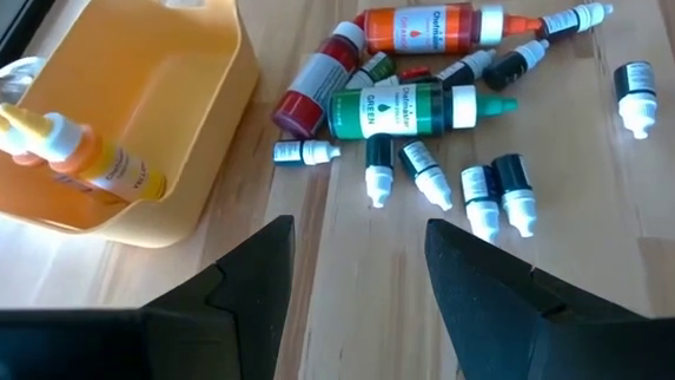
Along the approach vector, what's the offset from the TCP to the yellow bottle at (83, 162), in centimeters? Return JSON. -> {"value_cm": 13.4}
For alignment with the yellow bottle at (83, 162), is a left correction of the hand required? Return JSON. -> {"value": true}
